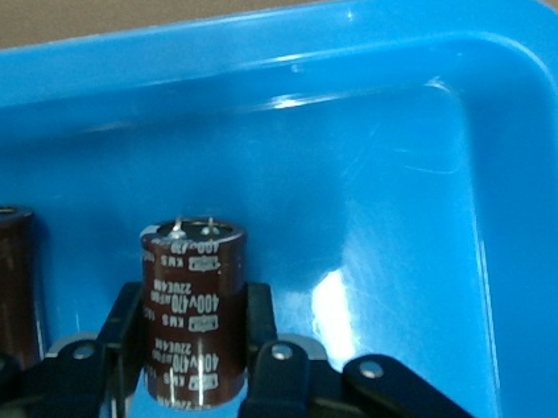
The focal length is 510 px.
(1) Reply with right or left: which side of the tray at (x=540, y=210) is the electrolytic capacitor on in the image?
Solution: left
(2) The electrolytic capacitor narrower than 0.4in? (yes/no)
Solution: no
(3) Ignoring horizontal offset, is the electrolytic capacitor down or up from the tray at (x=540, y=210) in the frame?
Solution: down
